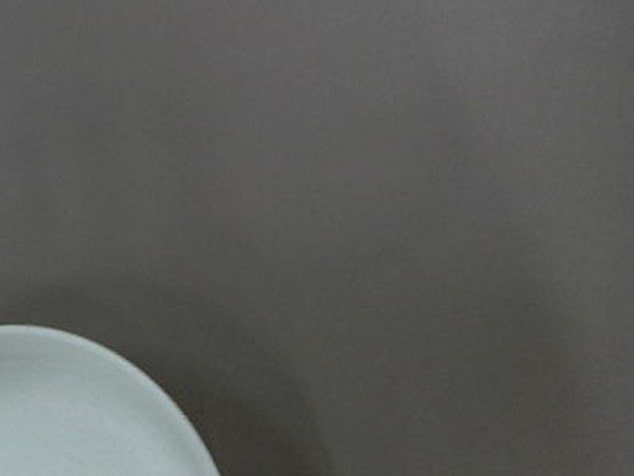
The distance between the camera and the surface at <484, 421> comes out to 29.0 cm.
The surface at <557, 394> appears at a camera distance of 28.7 cm.
Relative to the camera, the surface at <312, 234> sits at a depth of 30.8 cm.
The range from the camera to the surface at <512, 171> is 30.0 cm.
The surface at <55, 281> lies at roughly 32.2 cm from the camera.
Relative to the camera, the surface at <160, 475> sits at a depth of 29.7 cm.
